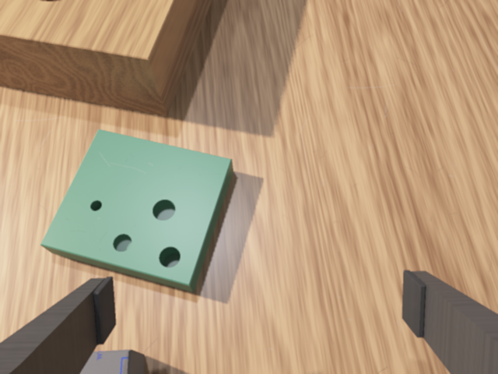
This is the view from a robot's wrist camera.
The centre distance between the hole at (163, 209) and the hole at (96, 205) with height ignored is 3.3 cm.
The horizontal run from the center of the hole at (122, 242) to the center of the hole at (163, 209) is 2.4 cm.
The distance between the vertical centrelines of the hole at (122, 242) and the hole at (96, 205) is 2.4 cm.
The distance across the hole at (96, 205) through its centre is 0.6 cm.
